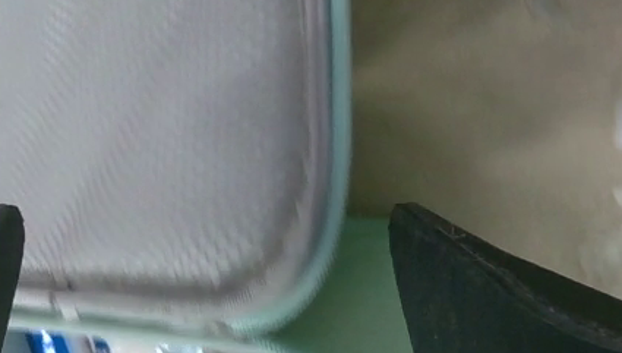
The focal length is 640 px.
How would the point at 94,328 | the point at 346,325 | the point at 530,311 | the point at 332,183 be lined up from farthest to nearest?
the point at 94,328
the point at 346,325
the point at 332,183
the point at 530,311

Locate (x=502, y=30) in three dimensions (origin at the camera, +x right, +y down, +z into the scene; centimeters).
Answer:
(5.3, -4.2, 18.8)

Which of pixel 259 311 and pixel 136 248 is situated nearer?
pixel 259 311

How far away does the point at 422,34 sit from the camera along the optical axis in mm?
200

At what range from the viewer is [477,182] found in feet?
0.690

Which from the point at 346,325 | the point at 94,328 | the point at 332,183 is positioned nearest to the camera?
the point at 332,183

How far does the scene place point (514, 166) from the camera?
20.3cm

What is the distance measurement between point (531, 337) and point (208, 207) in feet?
0.309

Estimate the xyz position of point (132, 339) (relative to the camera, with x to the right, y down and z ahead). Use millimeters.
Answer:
(-55, 50, 190)

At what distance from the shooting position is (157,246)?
0.573 feet

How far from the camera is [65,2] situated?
0.201 metres

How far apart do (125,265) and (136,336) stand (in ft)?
0.075

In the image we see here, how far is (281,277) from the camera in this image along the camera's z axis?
0.154 m

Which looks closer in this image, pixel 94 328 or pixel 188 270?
pixel 188 270

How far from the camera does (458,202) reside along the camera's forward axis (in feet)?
0.710

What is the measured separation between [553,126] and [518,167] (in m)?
0.017

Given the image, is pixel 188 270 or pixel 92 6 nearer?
pixel 188 270

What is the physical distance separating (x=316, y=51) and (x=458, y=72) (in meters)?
0.068

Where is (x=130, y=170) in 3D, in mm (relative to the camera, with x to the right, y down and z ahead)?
(-53, -2, 181)

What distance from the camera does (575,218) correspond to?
0.200 m

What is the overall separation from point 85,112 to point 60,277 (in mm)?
54

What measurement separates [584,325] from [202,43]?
0.116m

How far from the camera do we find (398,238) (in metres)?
0.149
